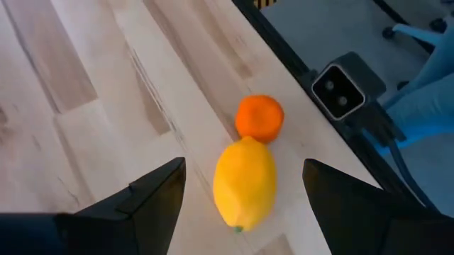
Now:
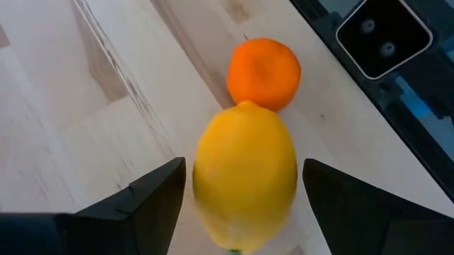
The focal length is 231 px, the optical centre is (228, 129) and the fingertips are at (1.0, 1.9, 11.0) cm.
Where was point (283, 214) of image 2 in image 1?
[269, 209]
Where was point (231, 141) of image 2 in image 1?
[238, 162]
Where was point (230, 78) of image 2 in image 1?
[237, 121]
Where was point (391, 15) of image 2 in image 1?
[342, 81]
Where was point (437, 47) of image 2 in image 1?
[369, 102]
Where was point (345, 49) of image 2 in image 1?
[318, 98]
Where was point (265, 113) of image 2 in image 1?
[259, 145]
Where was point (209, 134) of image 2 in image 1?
[225, 158]
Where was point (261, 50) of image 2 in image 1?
[257, 103]
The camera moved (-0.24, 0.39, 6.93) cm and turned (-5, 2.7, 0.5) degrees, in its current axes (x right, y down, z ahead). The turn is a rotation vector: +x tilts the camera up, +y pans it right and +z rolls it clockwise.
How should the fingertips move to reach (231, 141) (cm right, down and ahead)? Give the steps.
Same point in image 1: (238, 162)
Lens distortion: small
Corrected for the turn = (238, 162) rotated by (5, -2.7, -0.5) degrees = (227, 142)
Parallax in x = 227 - 231 = -4 px, too small to triangulate
Estimated depth ≈ 9.5 cm
Right of the camera = (x - centre x) · depth / focal length = (231 - 228) · 9.5 / 231 = 0.1 cm
Down from the camera = (y - centre y) · depth / focal length = (141 - 129) · 9.5 / 231 = 0.5 cm
Offset = (right, down, depth) - fingertips = (0.1, 0.5, 9.5) - (1.0, 1.9, 11.0) = (-0.9, -1.4, -1.5) cm
Between the fingers? no
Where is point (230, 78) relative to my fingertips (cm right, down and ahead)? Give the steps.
Same point in image 1: (237, 121)
Lens distortion: small
Corrected for the turn = (237, 121) rotated by (5, -2.7, -0.5) degrees = (226, 101)
Parallax in y = 101 - 78 = 23 px
Pixels from centre = 101 - 129 = -28 px
Depth = (focal length · move down - pixels from centre · move ahead) / parallax = (231 · 0.39 - (-28) · 6.93) / 23 = (90.09 - (-194.04)) / 23 = 284.13 / 23 = 12.4 cm
Right of the camera = (x - centre x) · depth / focal length = (230 - 228) · 12.4 / 231 = 0.1 cm
Down from the camera = (y - centre y) · depth / focal length = (78 - 129) · 12.4 / 231 = -2.7 cm
Offset = (right, down, depth) - fingertips = (0.1, -2.7, 12.4) - (1.0, 1.9, 11.0) = (-0.9, -4.6, 1.4) cm
Between the fingers? no
